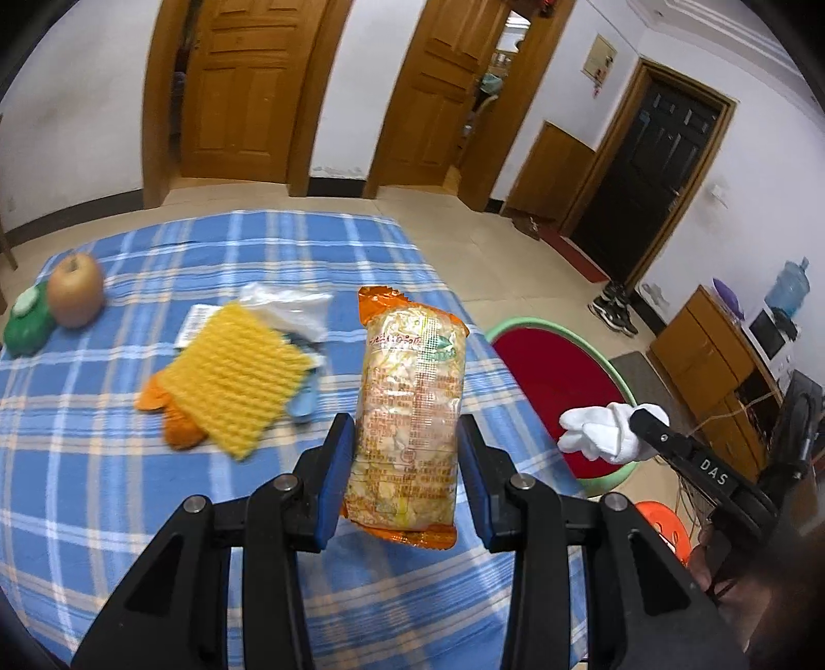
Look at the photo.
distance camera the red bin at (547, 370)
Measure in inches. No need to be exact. 18 in
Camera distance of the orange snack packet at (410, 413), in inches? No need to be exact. 4 in
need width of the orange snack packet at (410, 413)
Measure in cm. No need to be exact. 4 cm
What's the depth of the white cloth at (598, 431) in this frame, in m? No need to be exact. 0.19 m
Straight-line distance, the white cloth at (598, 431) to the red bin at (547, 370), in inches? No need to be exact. 11 in
